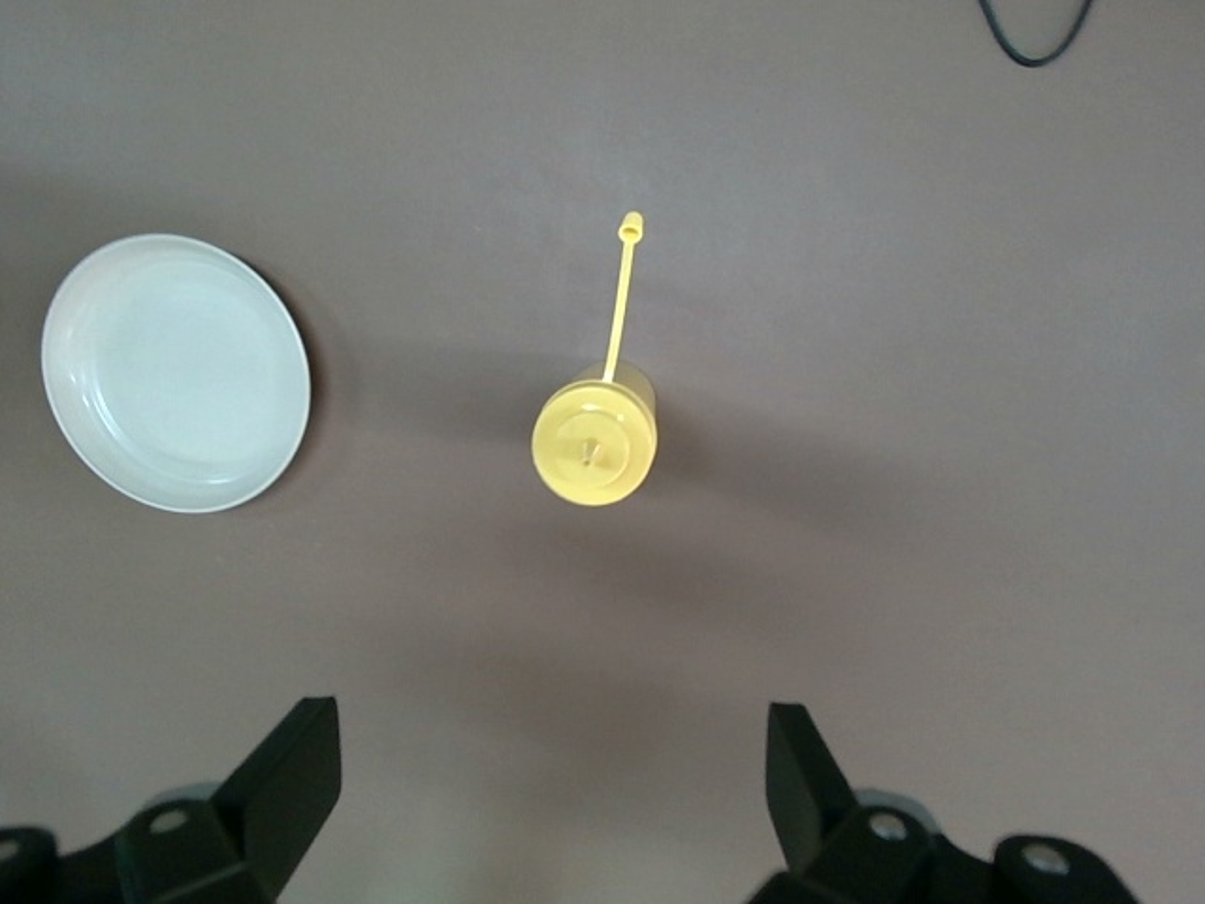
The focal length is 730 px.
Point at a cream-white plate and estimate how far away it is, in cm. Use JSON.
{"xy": [174, 353], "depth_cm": 52.9}
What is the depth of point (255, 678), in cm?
58.7
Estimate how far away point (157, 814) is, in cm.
10.7
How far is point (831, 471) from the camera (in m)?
0.524
